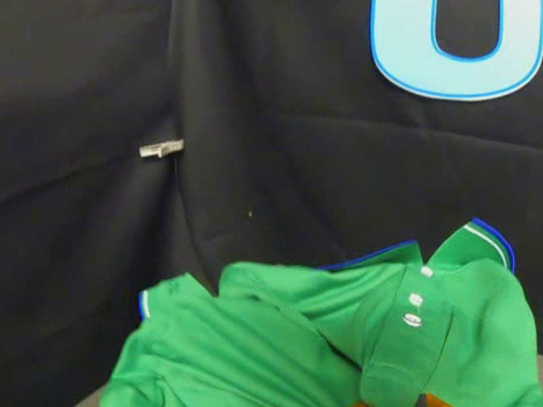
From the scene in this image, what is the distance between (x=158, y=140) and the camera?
910 millimetres

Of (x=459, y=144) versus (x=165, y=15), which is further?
(x=165, y=15)

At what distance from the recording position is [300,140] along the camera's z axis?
0.802m

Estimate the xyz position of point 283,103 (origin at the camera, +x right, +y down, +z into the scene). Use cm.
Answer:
(1.2, -24.4, 79.1)

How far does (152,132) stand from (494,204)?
78.4 cm

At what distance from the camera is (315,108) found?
0.748 metres

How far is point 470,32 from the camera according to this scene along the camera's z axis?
49.9 centimetres

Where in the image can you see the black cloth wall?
(43, 200)

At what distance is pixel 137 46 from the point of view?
2.620 feet

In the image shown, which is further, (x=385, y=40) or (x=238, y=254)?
(x=238, y=254)

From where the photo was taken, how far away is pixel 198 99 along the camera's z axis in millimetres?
886

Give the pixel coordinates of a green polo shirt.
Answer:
(262, 372)

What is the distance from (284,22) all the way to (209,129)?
0.337 m

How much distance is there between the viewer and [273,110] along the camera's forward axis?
0.814 metres

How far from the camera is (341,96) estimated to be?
0.699 meters

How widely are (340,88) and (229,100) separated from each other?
298 millimetres

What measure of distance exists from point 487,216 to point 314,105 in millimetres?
422

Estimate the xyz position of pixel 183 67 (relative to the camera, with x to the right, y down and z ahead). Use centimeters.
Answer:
(-24.2, -37.8, 86.6)

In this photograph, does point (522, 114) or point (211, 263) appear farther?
point (211, 263)
